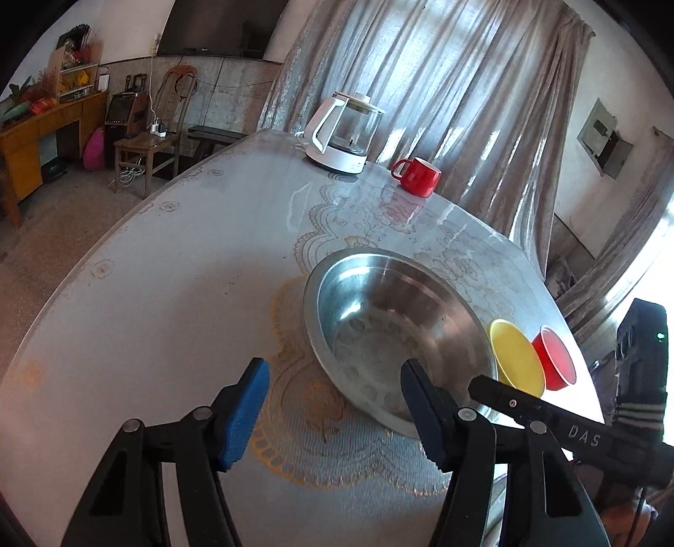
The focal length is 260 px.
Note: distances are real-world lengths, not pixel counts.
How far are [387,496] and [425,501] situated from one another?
0.04m

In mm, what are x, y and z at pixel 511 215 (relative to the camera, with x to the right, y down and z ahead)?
(1211, -540, 1415)

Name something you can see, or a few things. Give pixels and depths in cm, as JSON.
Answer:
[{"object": "worktop", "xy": [169, 295], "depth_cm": 18.3}, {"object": "steel bowl", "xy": [392, 320], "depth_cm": 24.4}]

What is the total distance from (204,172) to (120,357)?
31.0 cm

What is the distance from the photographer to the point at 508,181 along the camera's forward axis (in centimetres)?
135.3

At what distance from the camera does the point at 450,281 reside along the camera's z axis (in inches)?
14.55

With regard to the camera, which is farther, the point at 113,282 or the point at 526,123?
the point at 526,123

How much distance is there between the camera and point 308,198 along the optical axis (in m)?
0.38

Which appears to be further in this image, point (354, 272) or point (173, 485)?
point (354, 272)

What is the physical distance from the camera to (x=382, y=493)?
0.14 meters

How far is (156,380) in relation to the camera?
0.447 feet

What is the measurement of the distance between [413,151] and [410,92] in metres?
0.43

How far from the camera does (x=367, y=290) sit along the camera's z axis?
0.770ft

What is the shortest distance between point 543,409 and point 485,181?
1839 mm

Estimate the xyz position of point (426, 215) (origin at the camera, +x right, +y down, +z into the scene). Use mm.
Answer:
(205, -176, 533)

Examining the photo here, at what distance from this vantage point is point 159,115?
129.4cm

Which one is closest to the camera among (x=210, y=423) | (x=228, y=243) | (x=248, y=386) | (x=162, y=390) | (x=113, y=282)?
(x=210, y=423)

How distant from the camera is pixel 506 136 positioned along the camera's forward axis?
1211mm
